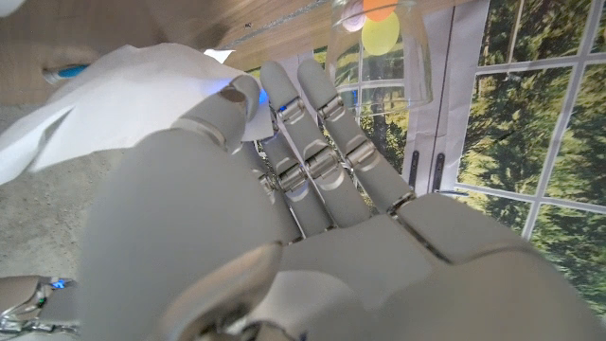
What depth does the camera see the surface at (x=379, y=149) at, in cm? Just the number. 51.4
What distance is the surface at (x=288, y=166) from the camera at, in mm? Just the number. 120
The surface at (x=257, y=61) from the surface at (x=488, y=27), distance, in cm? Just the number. 46.7
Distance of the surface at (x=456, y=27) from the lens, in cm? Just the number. 36.8
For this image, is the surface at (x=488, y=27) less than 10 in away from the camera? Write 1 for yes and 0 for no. 0
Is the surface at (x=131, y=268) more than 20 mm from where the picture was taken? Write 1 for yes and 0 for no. 1
